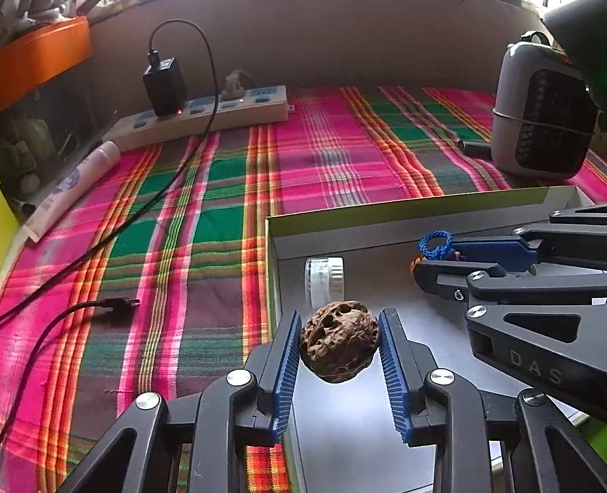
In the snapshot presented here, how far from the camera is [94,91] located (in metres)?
0.400

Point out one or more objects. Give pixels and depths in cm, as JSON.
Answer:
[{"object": "brown wrinkled walnut", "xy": [338, 341], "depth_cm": 10.1}]

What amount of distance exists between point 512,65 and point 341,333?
25.4 centimetres

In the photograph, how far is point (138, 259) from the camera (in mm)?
204

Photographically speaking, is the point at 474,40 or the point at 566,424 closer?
the point at 566,424

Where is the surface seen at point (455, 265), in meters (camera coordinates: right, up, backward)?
(0.070, -0.009, -0.130)

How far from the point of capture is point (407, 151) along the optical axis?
0.924 feet

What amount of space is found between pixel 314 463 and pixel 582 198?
0.257 m

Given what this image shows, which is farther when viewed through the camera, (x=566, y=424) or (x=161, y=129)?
(x=161, y=129)

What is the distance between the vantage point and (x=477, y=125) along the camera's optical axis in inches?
13.18

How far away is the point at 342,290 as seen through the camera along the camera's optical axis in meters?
0.147

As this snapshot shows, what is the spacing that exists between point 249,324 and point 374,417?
8.1 cm

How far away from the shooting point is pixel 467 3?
37.5cm

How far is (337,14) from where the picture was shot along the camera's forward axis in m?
0.394

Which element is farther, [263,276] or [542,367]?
[263,276]

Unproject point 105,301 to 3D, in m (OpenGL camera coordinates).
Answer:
(-0.133, -0.037, -0.173)

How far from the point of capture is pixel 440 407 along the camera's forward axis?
0.066 m

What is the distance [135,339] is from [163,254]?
0.067m
